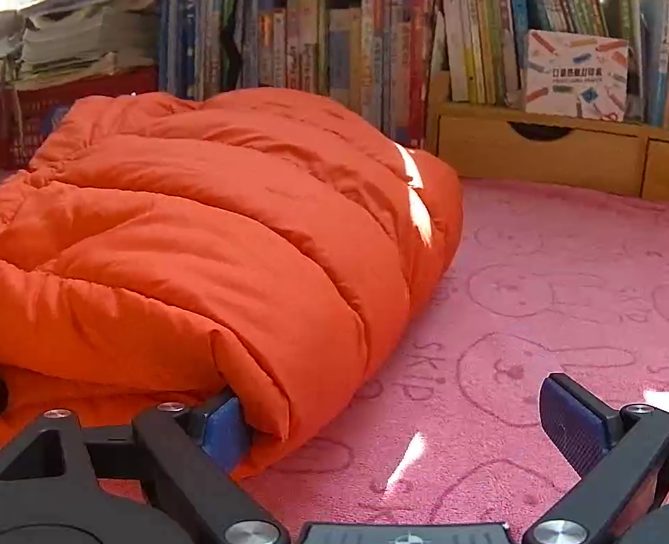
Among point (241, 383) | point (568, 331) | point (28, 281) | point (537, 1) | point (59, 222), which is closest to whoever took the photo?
point (241, 383)

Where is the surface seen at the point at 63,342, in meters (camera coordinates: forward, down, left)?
(0.158, 0.024, 0.091)

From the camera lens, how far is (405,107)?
0.62 meters

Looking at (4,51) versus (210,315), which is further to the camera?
(4,51)

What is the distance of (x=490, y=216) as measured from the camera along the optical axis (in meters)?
0.48

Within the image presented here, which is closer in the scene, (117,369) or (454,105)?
(117,369)

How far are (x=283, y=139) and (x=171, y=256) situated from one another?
0.350 feet

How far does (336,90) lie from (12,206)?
0.51m

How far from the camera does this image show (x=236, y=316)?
0.15 metres

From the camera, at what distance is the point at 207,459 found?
0.08 meters

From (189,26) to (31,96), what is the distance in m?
0.31

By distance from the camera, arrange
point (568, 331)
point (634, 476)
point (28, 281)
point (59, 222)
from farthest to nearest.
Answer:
point (568, 331), point (59, 222), point (28, 281), point (634, 476)

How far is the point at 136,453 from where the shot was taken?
87mm

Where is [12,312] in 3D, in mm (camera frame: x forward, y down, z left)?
(163, 15, 116)

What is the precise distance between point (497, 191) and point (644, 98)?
22.0 centimetres

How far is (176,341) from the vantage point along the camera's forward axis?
0.15 m

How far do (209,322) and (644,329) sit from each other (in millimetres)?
270

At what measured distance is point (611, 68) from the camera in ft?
1.62

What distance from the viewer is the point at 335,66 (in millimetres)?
646

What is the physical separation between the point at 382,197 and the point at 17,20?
92.0 centimetres

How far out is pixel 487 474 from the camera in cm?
19.7

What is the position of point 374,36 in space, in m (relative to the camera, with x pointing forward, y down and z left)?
(0.606, -0.291, -0.043)

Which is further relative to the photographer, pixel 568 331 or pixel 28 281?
pixel 568 331
